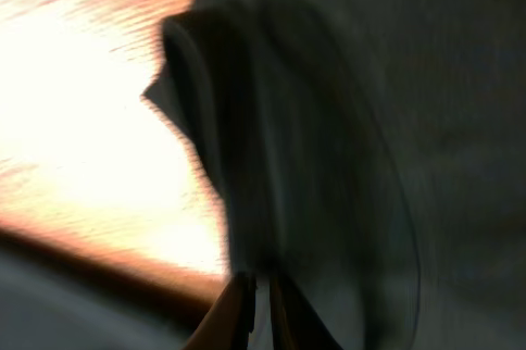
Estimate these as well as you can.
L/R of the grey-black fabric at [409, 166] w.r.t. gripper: right
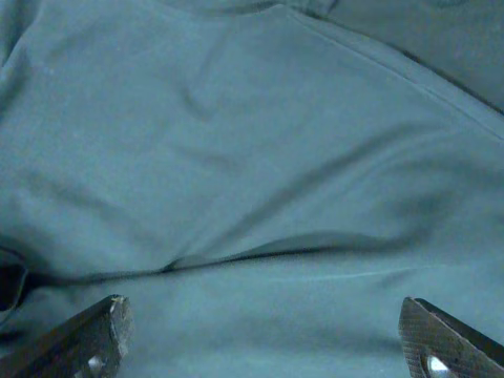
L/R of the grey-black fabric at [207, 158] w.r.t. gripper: left
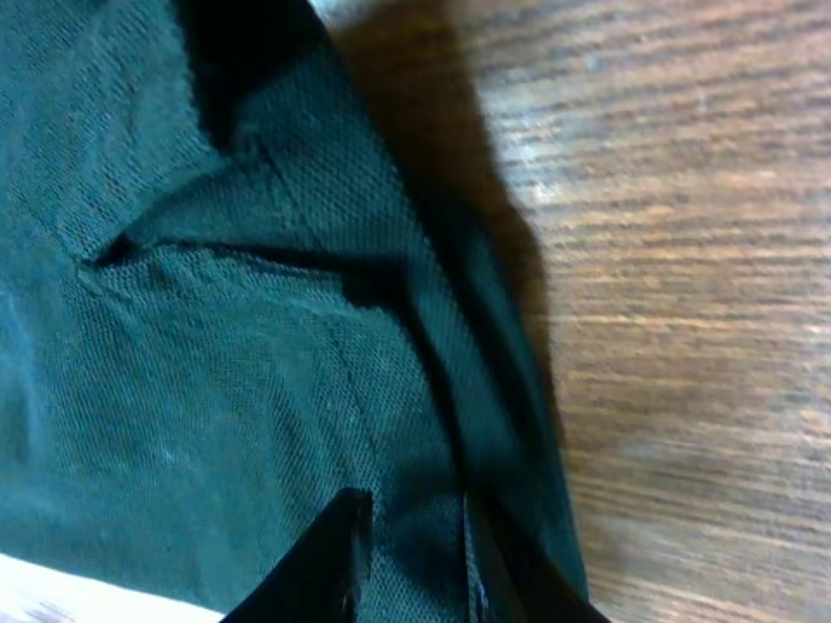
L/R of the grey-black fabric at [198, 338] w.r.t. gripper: left
